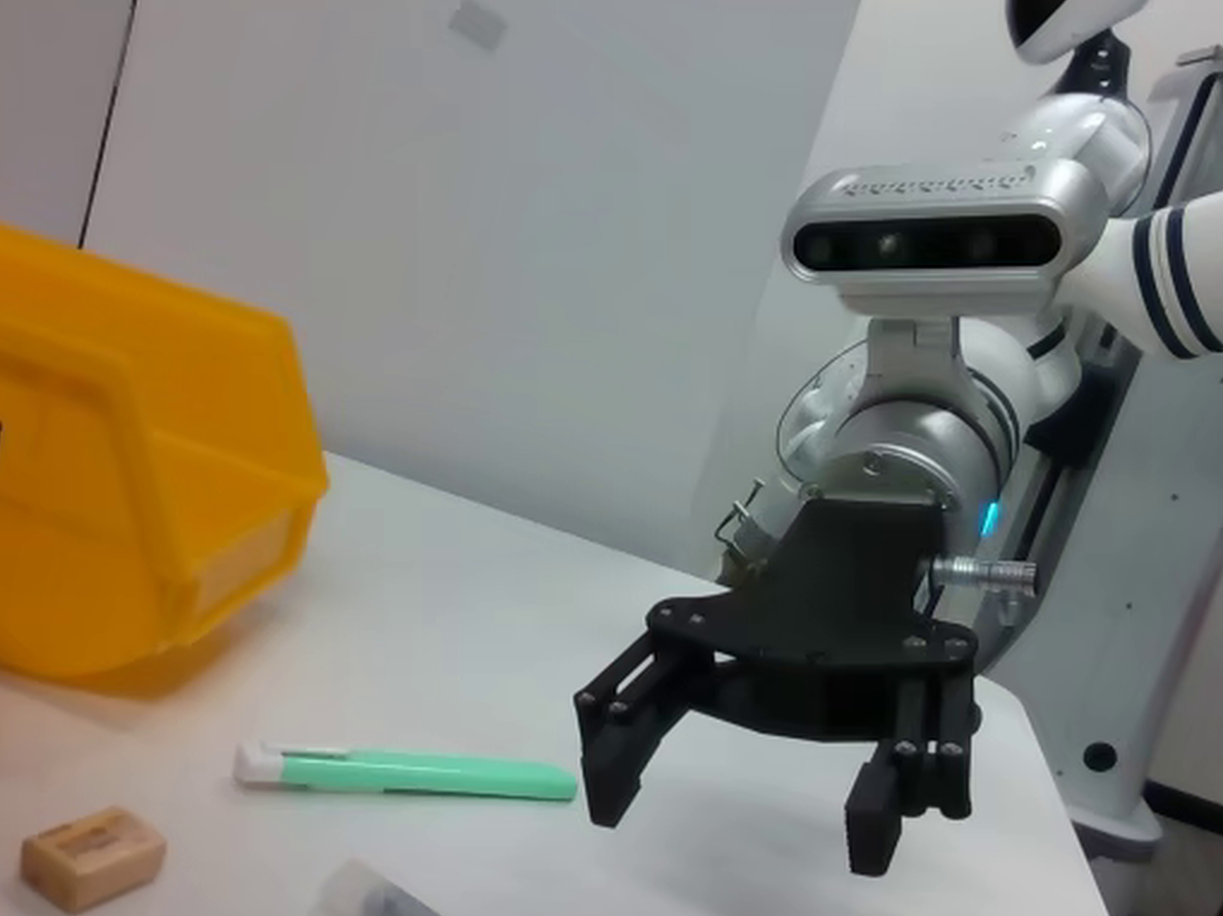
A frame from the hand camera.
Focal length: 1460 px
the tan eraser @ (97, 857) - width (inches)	1
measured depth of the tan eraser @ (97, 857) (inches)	15
